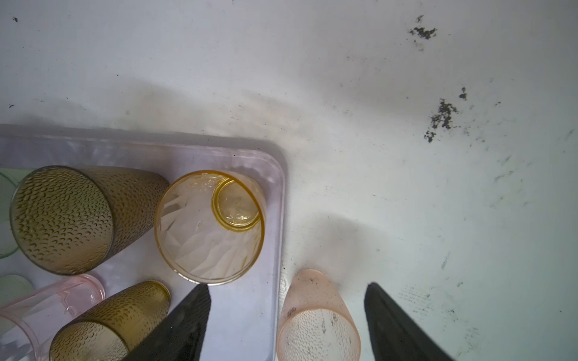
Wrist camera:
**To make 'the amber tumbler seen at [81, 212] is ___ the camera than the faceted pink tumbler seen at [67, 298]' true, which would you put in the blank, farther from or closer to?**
closer to

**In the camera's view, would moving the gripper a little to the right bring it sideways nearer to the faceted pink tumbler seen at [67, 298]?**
no

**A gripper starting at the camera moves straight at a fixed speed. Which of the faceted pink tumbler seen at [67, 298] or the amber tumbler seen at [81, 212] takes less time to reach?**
the amber tumbler

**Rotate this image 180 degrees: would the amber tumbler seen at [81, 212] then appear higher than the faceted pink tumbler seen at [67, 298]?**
no

